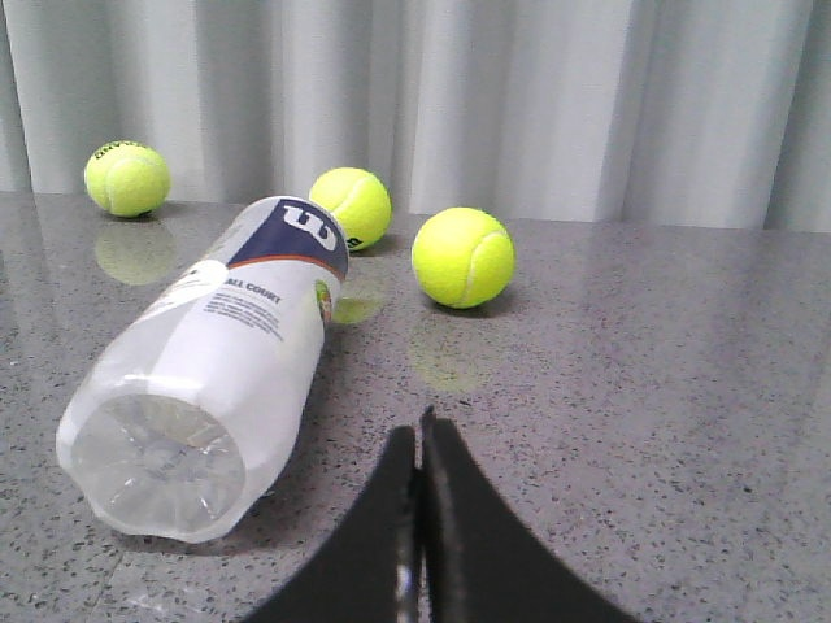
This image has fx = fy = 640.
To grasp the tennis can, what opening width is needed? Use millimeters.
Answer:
Approx. 74 millimetres.
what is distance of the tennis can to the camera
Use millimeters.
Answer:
Approx. 204 millimetres.
